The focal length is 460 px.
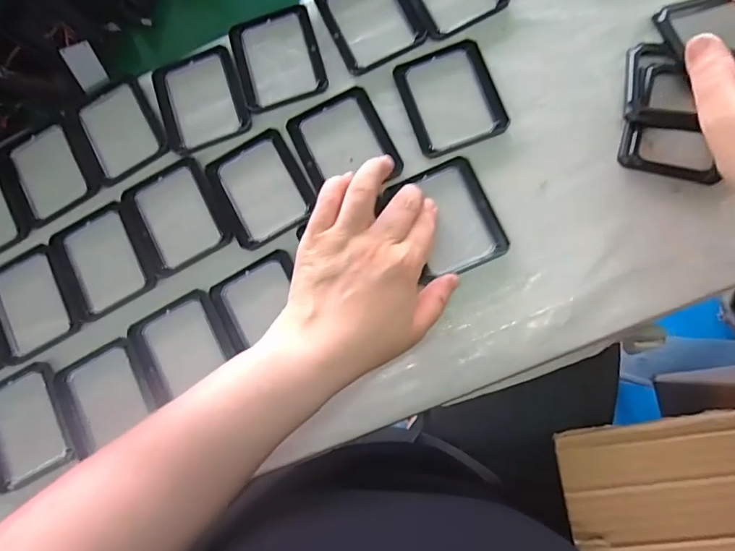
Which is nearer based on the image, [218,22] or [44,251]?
[44,251]

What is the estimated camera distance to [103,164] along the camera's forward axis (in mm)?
375

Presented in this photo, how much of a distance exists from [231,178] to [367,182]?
0.134 m

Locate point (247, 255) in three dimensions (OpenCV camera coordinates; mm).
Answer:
(-90, -15, 348)

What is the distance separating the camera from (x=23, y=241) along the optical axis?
14.52 inches

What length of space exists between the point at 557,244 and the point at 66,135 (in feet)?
1.304

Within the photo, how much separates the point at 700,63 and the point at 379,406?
286 mm

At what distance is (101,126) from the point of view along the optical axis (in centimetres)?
38.1

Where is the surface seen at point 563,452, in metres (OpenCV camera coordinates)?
(0.139, 0.126, 0.329)

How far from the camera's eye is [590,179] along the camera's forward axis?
33.0 centimetres

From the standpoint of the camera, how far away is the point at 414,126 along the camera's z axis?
0.348 m

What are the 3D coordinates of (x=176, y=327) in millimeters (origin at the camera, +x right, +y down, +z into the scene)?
(-142, 38, 344)

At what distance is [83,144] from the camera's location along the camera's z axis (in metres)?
0.381

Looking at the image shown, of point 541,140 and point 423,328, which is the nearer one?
point 423,328

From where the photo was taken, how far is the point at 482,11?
1.180ft

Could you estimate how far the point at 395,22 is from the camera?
369 mm

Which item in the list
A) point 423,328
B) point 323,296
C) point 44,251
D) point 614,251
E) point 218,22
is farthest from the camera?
point 218,22

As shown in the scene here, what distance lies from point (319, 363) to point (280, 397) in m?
0.027

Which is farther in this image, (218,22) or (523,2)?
(218,22)

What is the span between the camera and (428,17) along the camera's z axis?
0.360m

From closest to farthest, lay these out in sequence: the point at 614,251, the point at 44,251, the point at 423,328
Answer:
the point at 423,328 < the point at 614,251 < the point at 44,251

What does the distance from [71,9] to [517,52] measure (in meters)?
0.367
